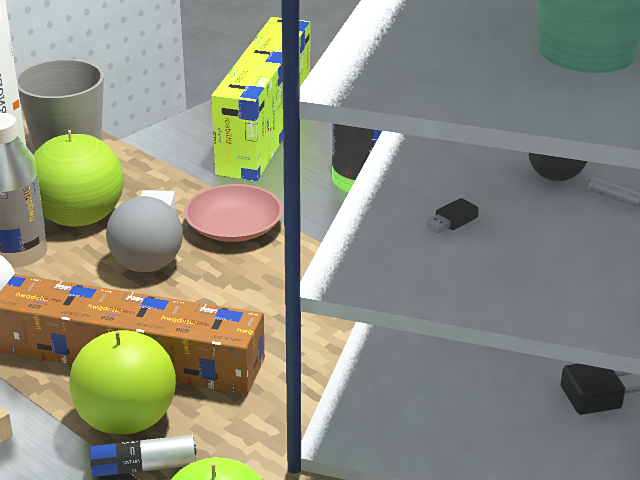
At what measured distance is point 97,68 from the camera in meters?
1.154

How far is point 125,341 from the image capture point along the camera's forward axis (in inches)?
33.81

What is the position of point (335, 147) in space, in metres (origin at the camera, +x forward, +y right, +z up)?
(1.148, 0.014, 0.086)

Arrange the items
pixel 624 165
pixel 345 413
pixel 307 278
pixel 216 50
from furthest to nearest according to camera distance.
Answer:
pixel 216 50 > pixel 345 413 > pixel 307 278 > pixel 624 165

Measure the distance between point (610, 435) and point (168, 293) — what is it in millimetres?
374

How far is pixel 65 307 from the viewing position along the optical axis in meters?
0.931

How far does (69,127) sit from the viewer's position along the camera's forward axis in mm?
1127

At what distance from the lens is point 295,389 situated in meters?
0.808

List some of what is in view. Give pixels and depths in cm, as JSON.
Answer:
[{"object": "USB stick", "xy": [453, 215], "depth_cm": 83.2}, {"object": "cup", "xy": [61, 109], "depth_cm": 111.3}]

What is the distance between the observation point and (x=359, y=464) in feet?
2.759

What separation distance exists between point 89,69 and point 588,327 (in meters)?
0.603

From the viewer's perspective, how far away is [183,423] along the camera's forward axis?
0.890 meters

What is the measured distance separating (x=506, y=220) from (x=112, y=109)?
913 millimetres

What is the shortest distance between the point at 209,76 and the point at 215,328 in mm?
2190

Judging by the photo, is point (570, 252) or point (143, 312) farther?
point (143, 312)

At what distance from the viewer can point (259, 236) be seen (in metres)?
1.094

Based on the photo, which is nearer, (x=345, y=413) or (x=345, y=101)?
(x=345, y=101)

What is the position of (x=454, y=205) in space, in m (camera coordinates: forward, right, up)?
(0.843, 0.091, 0.023)
